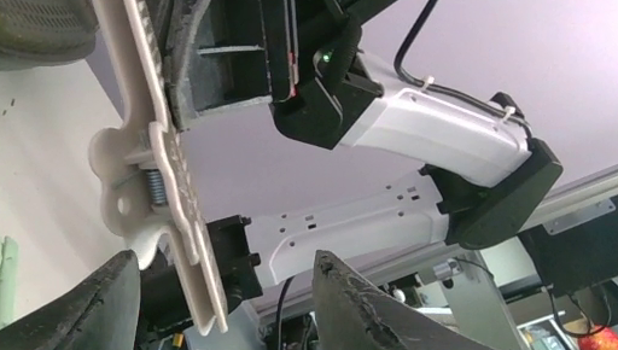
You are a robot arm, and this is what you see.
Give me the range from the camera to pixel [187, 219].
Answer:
Estimated at 160 millimeters.
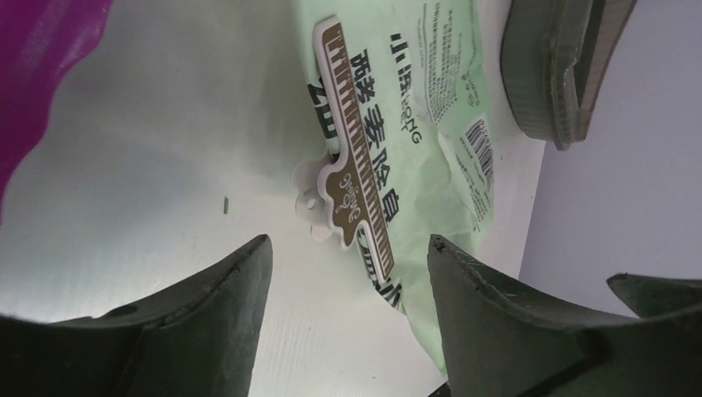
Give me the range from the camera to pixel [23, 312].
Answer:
Estimated at 119 millimeters.
